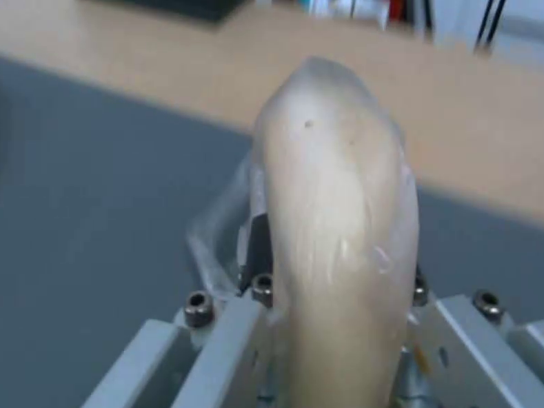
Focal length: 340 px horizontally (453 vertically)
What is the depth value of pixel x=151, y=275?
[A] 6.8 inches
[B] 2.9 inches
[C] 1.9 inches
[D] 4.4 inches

A

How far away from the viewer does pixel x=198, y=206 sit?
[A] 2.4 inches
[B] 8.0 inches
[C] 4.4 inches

B

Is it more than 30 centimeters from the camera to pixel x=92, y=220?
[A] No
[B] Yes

A

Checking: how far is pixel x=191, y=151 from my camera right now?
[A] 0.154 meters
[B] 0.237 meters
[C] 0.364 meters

B

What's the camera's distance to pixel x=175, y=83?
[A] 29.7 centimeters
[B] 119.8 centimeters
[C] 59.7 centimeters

A

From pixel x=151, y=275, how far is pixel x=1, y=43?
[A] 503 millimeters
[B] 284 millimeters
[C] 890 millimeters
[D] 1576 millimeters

B

